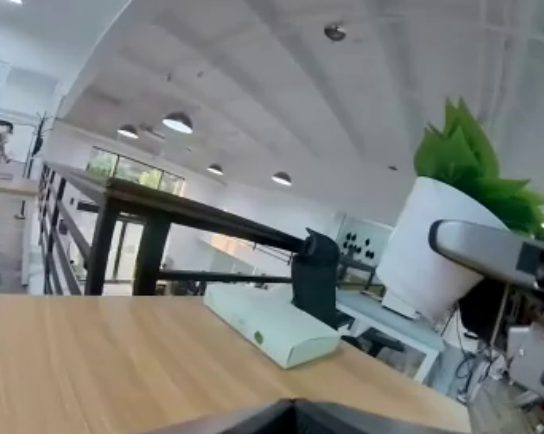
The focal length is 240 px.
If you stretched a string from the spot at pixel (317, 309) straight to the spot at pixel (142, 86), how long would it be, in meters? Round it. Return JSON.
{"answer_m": 5.9}
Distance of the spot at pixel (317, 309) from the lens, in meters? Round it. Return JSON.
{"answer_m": 1.0}
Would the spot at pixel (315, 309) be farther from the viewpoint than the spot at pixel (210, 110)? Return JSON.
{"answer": false}
